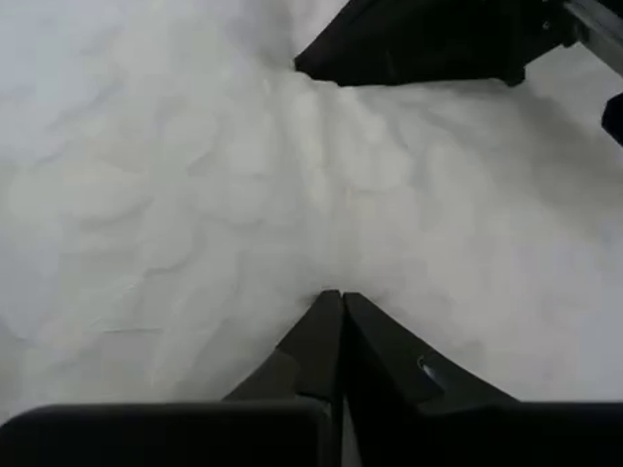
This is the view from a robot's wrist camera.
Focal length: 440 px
At what distance from the camera does the spot at pixel 154,234 appear? (in inches) Roughly is fine.
=> about 5 inches
What's the camera depth reading for the spot at pixel 105,111? (in inches) Roughly is fine.
=> about 5 inches
How far from the camera would you say the spot at pixel 287,206 is? (in inches) Roughly is fine.
=> about 5 inches
What's the z-distance of the spot at pixel 22,225 from the camera? (in inches) Roughly is fine.
=> about 4 inches
What's the distance to the spot at pixel 248,191 from the camera position? (in inches) Roughly is fine.
=> about 5 inches
